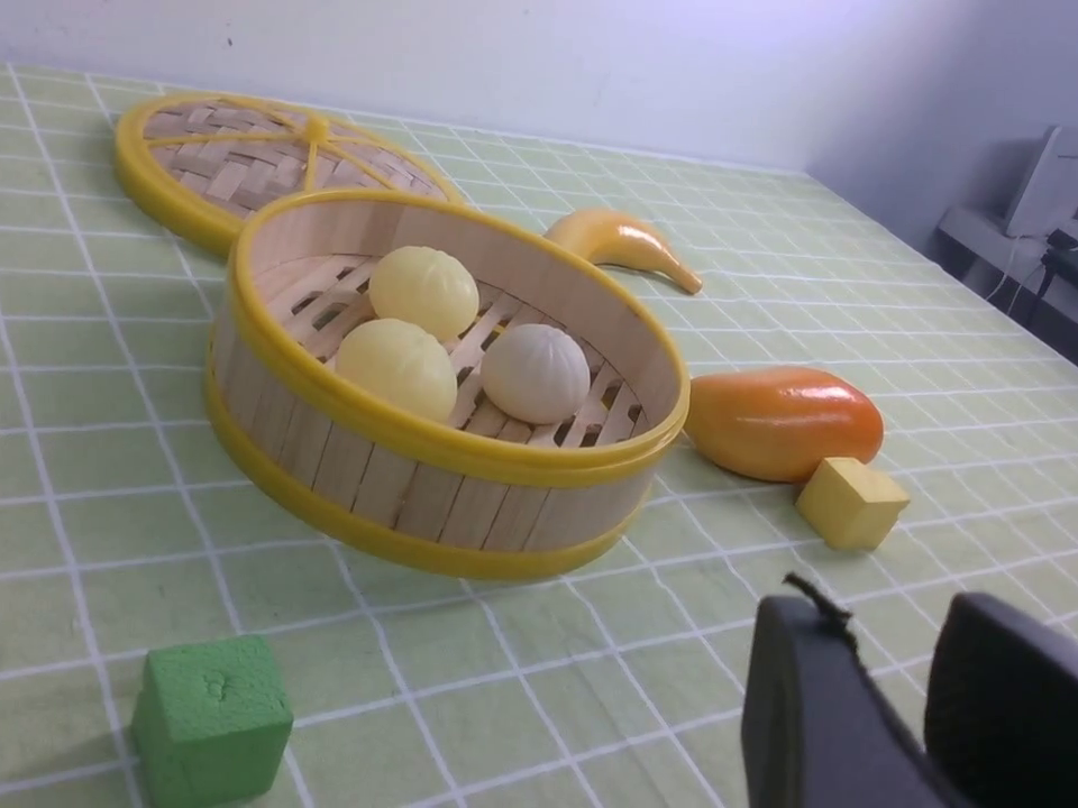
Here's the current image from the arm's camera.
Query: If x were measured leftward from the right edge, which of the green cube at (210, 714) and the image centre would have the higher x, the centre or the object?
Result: the object
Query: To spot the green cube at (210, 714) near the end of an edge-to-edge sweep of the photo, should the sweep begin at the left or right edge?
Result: right
